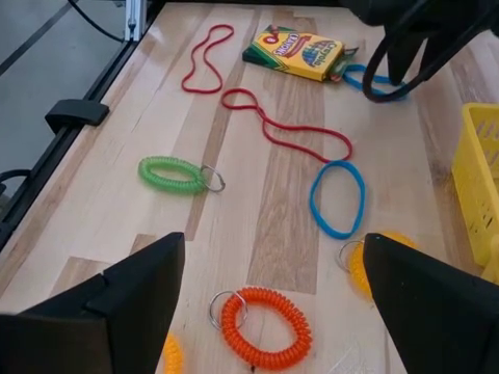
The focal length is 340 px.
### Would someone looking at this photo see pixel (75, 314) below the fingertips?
yep

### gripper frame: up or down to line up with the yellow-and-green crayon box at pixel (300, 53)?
up

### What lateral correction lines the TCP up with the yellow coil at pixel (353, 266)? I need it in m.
0.064 m to the right

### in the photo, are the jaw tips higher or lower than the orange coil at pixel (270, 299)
higher

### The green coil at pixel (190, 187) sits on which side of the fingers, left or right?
left

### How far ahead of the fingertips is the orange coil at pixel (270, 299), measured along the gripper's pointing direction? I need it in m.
0.080 m

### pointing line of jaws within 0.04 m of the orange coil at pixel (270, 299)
nope

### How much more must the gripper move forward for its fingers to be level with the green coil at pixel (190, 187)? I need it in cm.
16.1 cm

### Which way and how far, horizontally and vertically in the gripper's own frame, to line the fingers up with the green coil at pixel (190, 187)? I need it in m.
0.053 m to the left, then 0.040 m down

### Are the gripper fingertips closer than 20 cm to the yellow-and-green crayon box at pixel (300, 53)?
nope

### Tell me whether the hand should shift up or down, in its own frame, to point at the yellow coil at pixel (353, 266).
down

